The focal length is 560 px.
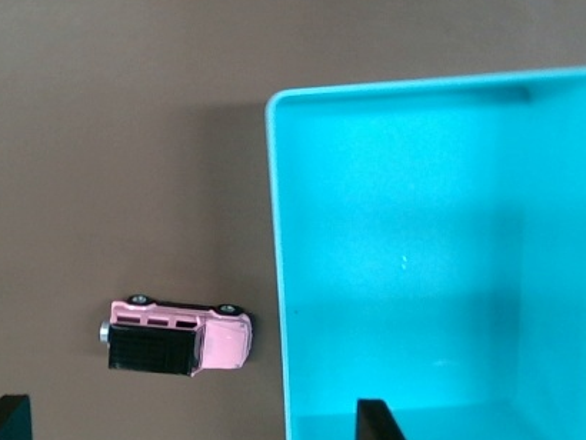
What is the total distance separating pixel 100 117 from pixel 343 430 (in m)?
0.350

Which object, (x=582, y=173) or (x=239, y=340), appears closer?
(x=582, y=173)

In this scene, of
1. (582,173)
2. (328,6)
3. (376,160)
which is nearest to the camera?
(582,173)

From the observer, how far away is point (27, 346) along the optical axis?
0.489 meters

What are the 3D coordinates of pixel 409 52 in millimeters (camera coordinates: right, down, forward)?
(96, -140, 470)

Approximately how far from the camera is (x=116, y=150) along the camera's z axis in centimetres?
46.0

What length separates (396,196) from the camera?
1.617 feet

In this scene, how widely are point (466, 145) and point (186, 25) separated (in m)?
0.258

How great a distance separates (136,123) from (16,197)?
0.409 ft

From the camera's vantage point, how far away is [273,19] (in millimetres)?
452

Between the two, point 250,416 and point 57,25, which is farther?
point 250,416

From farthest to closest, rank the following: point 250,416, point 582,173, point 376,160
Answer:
point 250,416 → point 376,160 → point 582,173

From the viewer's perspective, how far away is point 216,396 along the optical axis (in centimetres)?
52.1

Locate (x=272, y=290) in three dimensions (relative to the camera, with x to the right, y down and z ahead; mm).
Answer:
(-20, 64, 504)

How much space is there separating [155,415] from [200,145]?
261mm

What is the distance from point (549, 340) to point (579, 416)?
2.32 inches

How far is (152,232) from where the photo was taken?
480mm

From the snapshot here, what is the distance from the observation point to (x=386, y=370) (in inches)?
20.76

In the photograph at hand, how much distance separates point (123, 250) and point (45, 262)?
71mm

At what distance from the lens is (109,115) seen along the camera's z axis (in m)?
0.453

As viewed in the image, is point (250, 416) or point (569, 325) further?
point (250, 416)

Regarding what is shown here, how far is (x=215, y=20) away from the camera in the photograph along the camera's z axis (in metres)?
0.447

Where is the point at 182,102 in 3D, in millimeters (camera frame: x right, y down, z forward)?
(-94, -100, 458)
